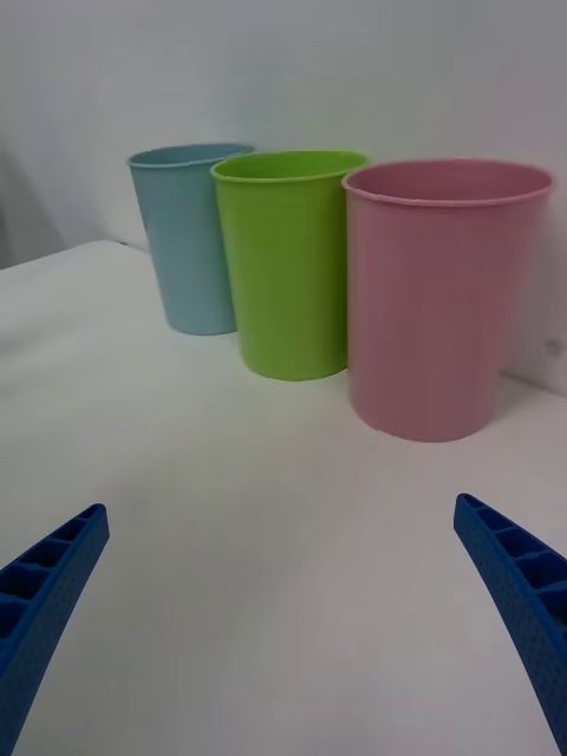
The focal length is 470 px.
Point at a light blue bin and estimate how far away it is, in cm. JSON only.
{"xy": [189, 243], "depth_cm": 55.9}
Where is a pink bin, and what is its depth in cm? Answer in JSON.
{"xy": [443, 306], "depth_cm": 35.8}
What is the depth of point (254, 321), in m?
0.512
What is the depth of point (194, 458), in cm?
44.1
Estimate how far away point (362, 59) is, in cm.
47.5
